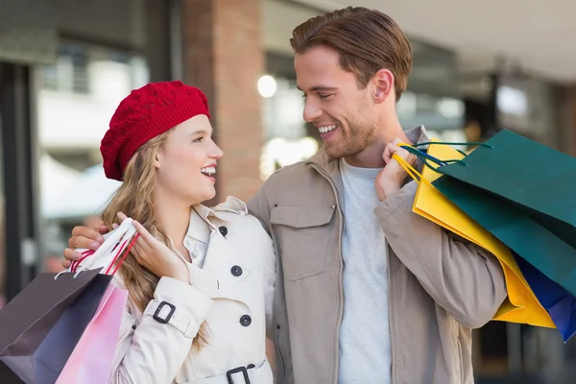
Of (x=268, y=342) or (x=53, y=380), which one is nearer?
(x=53, y=380)

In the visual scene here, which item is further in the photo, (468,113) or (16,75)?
(468,113)

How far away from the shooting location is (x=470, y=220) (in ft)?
7.07

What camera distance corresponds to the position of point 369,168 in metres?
2.45

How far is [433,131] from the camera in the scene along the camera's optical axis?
9109 millimetres

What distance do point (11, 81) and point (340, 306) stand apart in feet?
10.6

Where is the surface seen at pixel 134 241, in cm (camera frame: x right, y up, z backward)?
(-40, -13, -213)

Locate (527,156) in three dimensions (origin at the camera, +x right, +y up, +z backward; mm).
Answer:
(645, 97, -2195)

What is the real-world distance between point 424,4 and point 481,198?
5.23m

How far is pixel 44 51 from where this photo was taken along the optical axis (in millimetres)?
4676

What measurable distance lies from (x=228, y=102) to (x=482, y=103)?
7.41 meters

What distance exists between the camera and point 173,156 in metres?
2.30

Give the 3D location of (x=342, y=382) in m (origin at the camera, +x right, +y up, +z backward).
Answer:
(0.15, -0.54, -2.32)

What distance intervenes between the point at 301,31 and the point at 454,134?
7.30 meters

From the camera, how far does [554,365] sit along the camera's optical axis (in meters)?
8.55

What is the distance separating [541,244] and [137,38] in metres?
3.93

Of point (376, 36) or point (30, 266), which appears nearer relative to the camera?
point (376, 36)

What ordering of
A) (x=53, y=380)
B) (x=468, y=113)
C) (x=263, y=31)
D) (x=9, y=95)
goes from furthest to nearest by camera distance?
(x=468, y=113), (x=263, y=31), (x=9, y=95), (x=53, y=380)

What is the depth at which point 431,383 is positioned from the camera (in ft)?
7.46

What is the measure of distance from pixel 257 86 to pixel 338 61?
11.5ft

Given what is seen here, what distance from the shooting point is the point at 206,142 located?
235 centimetres

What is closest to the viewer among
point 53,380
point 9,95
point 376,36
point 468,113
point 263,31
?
point 53,380

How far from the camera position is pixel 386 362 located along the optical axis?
7.51 feet
